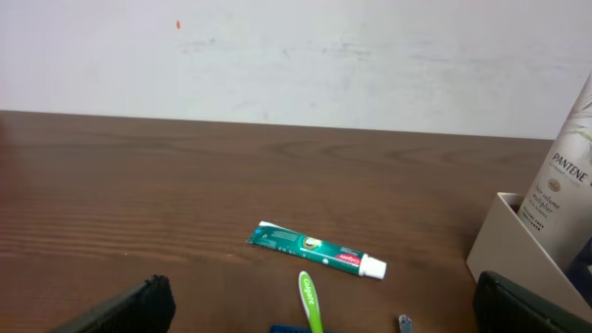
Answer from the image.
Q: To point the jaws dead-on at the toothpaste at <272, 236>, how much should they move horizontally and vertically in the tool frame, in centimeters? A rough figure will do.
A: 4cm to the left / 13cm down
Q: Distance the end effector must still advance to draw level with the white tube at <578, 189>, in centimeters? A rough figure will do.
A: about 13cm
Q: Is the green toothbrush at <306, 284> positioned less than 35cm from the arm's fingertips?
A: yes
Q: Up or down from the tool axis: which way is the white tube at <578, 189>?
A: down
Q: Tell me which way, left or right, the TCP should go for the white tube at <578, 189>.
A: right
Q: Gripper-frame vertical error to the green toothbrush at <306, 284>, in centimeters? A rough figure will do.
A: 14cm down
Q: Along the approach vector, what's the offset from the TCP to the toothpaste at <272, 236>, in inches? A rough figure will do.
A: about 8in
